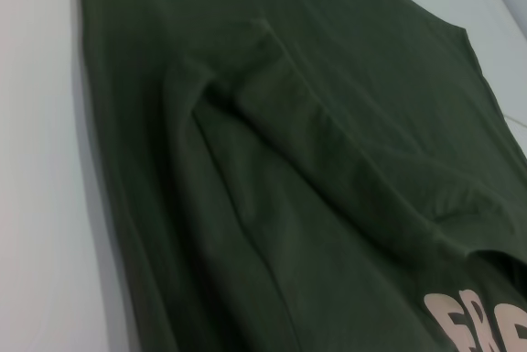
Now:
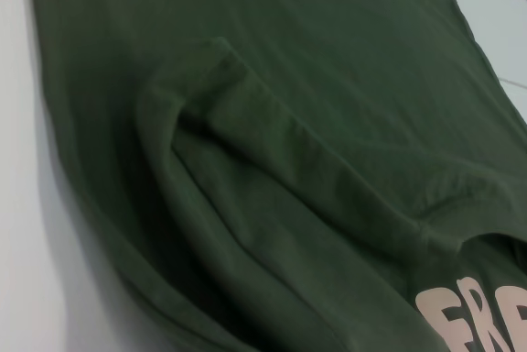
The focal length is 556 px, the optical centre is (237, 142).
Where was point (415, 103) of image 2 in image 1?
[425, 122]
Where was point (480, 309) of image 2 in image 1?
[481, 320]
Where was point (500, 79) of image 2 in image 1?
[505, 115]
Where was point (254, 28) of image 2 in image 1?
[280, 27]
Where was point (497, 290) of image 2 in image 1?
[496, 306]
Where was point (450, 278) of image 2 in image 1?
[453, 287]
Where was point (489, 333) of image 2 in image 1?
[489, 344]
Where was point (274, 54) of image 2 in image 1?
[296, 54]
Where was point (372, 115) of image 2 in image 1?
[385, 126]
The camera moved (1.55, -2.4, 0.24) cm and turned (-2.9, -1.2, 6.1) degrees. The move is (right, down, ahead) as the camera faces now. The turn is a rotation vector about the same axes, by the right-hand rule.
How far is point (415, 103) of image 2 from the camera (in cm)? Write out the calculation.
Same point in image 1: (425, 122)
Lens distortion: small
Corrected for the turn = (425, 122) rotated by (2.9, 1.2, -6.1) degrees = (434, 73)
Disparity in y = 73 - 103 = -30 px
Pixels from centre = 73 - 142 = -69 px
Depth = (focal length * move down - pixels from centre * move ahead) / disparity = (556 * (-2.4) - (-69) * 0.24) / (-30) = (-1334.4 - (-16.56)) / (-30) = -1317.84 / (-30) = 43.9 cm
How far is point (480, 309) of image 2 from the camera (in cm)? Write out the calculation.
Same point in image 1: (481, 320)
Lens distortion: small
Corrected for the turn = (481, 320) rotated by (2.9, 1.2, -6.1) degrees = (508, 264)
Disparity in y = 264 - 309 = -45 px
Pixels from centre = 264 - 142 = 122 px
Depth = (focal length * move down - pixels from centre * move ahead) / disparity = (556 * (-2.4) - 122 * 0.24) / (-45) = (-1334.4 - 29.28) / (-45) = -1363.68 / (-45) = 30.3 cm
